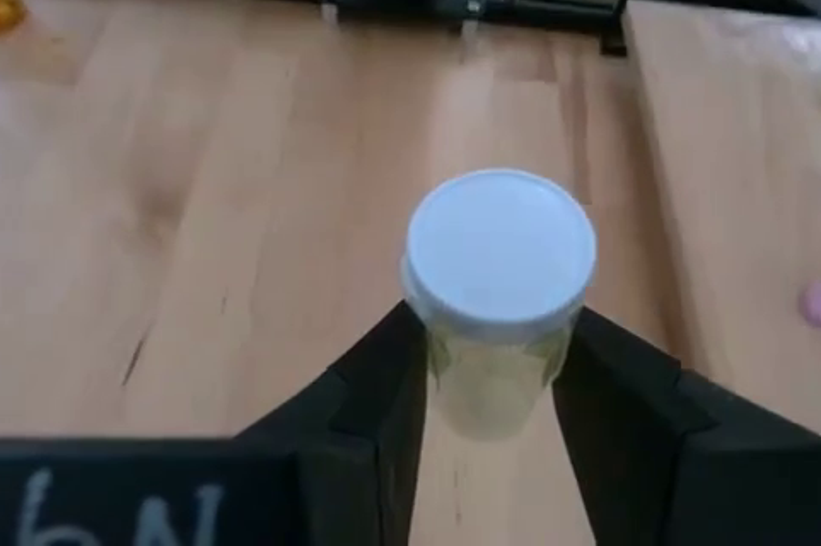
Measured from the camera, the cap near (497, 263) is 7.4cm away.
A gripper closing on the cap near (497, 263) needs an opening of about 2.5cm.
